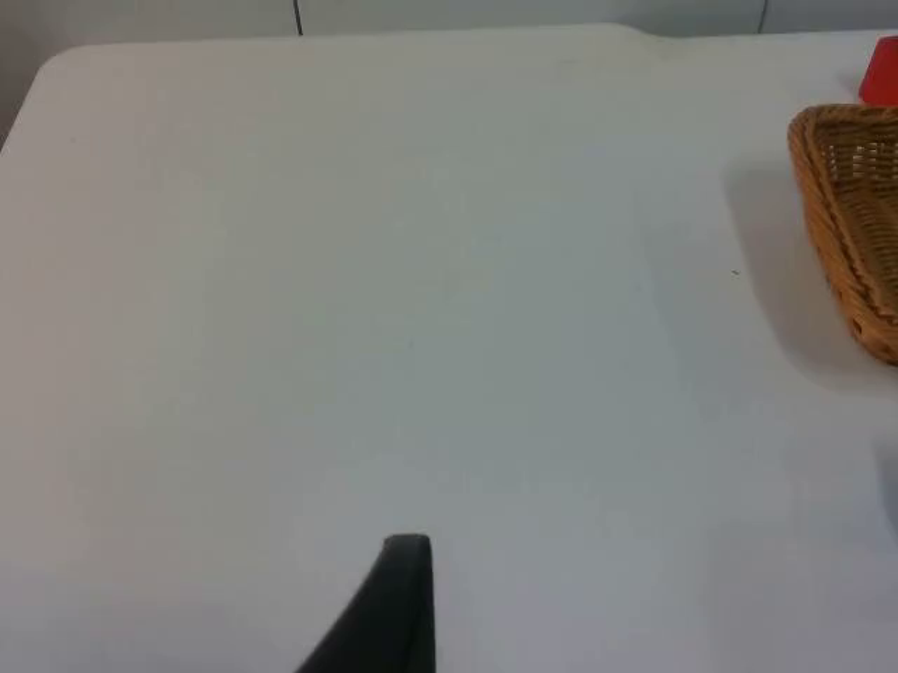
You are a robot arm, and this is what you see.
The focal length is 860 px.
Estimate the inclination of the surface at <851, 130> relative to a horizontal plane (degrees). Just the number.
75
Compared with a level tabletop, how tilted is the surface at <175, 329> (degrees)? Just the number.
0
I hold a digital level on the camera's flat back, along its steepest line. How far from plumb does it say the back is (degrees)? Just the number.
49
